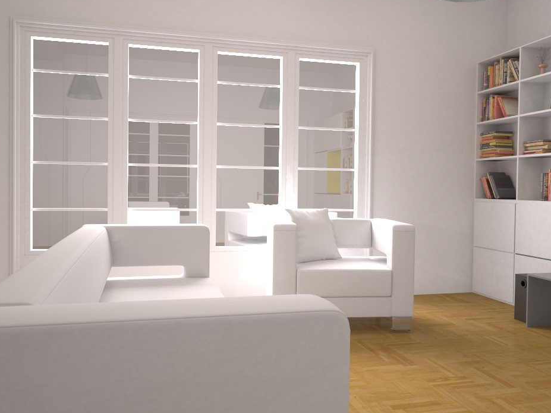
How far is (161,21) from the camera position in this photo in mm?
4786

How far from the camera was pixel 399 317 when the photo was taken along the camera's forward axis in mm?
4032

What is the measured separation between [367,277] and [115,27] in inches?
121

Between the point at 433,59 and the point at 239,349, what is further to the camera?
the point at 433,59

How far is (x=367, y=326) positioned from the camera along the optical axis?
4.23 m

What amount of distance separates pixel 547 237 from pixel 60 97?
14.6 ft

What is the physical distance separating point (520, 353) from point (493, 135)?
263cm

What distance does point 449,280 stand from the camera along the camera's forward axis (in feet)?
18.4

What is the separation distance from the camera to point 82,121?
470 cm

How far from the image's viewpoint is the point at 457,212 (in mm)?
5607

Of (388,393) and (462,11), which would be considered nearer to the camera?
(388,393)

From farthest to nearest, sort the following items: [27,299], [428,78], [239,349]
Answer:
[428,78]
[27,299]
[239,349]

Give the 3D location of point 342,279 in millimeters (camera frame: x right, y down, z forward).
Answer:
(501, 550, 3966)

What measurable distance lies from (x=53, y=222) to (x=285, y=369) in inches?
161

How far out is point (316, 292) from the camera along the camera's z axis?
13.0 feet

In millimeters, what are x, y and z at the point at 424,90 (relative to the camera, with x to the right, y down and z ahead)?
(1558, -1211, 5459)

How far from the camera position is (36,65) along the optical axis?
460 centimetres

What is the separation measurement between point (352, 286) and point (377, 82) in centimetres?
235

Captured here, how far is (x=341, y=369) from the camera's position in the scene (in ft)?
3.67

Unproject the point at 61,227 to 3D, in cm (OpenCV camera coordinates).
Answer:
(-189, 18, 469)

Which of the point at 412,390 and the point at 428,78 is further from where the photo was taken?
the point at 428,78

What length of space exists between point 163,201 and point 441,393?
118 inches

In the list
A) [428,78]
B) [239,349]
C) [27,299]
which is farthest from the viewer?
[428,78]
